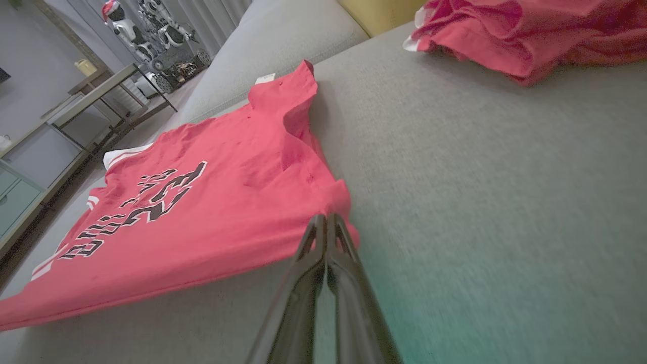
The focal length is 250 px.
1. Could you check which is nearer to the camera, the spot at pixel (403,336) or the jersey at (202,202)?
[A] the spot at pixel (403,336)
[B] the jersey at (202,202)
[A] the spot at pixel (403,336)
2. How far into the scene is the spot at pixel (150,157), counting from the camera?
[A] 7.3 in
[B] 14.6 in
[B] 14.6 in
3. Can you tell how far the spot at pixel (273,199) is from the camera?
[A] 3.4 in
[B] 15.5 in
[C] 7.3 in
[D] 1.6 in
[C] 7.3 in
